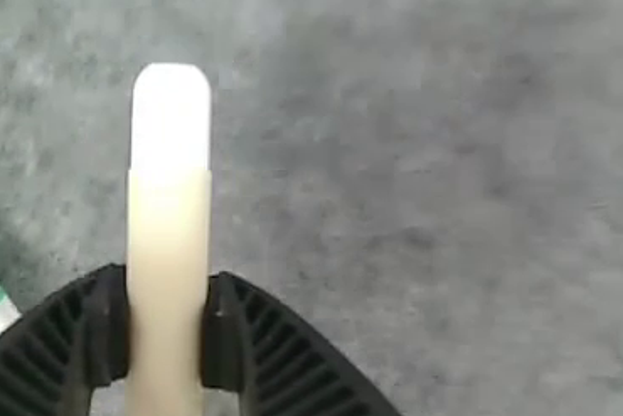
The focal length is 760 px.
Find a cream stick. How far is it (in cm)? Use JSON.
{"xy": [169, 110], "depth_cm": 12.0}
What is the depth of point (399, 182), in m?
0.19
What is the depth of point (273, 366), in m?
0.11
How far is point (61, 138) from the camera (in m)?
0.17
